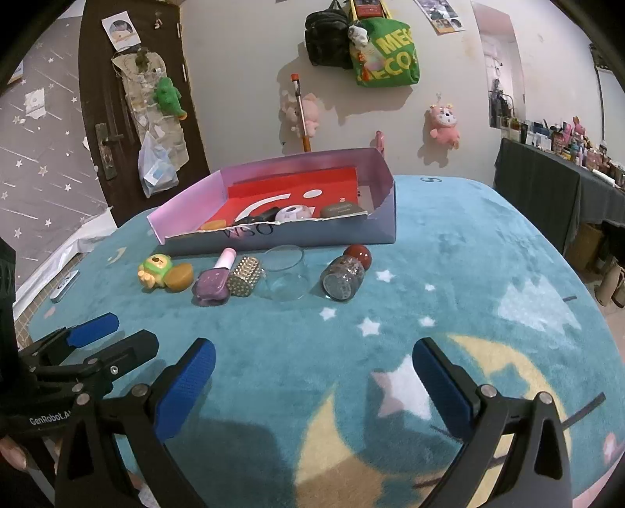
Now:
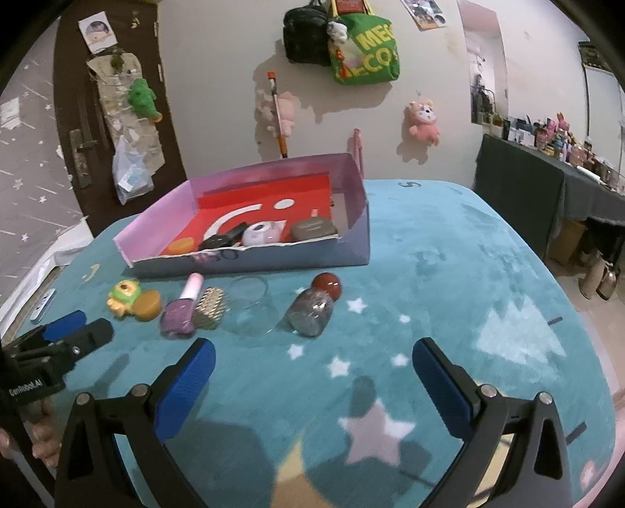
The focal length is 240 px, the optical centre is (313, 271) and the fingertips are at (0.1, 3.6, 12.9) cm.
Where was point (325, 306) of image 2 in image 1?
[357, 271]
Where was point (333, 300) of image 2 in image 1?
[363, 268]
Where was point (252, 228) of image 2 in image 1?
[285, 210]
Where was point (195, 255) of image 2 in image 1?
[230, 229]
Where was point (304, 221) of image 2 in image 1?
[333, 205]
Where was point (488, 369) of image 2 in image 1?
[509, 333]
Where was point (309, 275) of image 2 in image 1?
[340, 250]
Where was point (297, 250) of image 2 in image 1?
[328, 225]
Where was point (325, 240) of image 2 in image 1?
[355, 216]
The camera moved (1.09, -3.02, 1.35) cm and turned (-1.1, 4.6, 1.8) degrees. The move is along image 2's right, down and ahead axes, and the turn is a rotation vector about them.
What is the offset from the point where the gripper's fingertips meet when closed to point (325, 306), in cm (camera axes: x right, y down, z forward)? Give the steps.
In image 1: (357, 271)
Lens distortion: small
Without the rotation = (357, 271) rotated by (1.1, -4.6, -1.8) degrees = (337, 265)
Disparity in y = 265 − 306 = -41 px
Pixels from centre = 265 − 271 = -6 px
Depth = (focal length × move down − pixels from centre × move ahead) ÷ disparity = (240 × (-3.02) − (-6) × 1.35) ÷ (-41) = (-724.8 − (-8.1)) ÷ (-41) = -716.7 ÷ (-41) = 17.5 cm
Right of the camera = (x − centre x) × depth ÷ focal length = (325 − 313) × 17.5 ÷ 240 = 0.9 cm
Down from the camera = (y − centre y) × depth ÷ focal length = (306 − 271) × 17.5 ÷ 240 = 2.6 cm
Offset = (right, down, depth) − fingertips = (0.9, 2.6, 17.5) − (0.1, 3.6, 12.9) = (0.8, -1.0, 4.6) cm
Between the fingers? no
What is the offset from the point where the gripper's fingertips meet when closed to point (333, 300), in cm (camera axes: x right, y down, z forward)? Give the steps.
In image 1: (363, 268)
Lens distortion: small
Without the rotation = (363, 268) rotated by (1.1, -4.6, -1.8) degrees = (343, 262)
Disparity in y = 262 − 300 = -38 px
Pixels from centre = 262 − 271 = -9 px
Depth = (focal length × move down − pixels from centre × move ahead) ÷ disparity = (240 × (-3.02) − (-9) × 1.35) ÷ (-38) = (-724.8 − (-12.15)) ÷ (-38) = -712.65 ÷ (-38) = 18.8 cm
Right of the camera = (x − centre x) × depth ÷ focal length = (333 − 313) × 18.8 ÷ 240 = 1.6 cm
Down from the camera = (y − centre y) × depth ÷ focal length = (300 − 271) × 18.8 ÷ 240 = 2.3 cm
Offset = (right, down, depth) − fingertips = (1.6, 2.3, 18.8) − (0.1, 3.6, 12.9) = (1.5, -1.3, 5.9) cm
Between the fingers? no
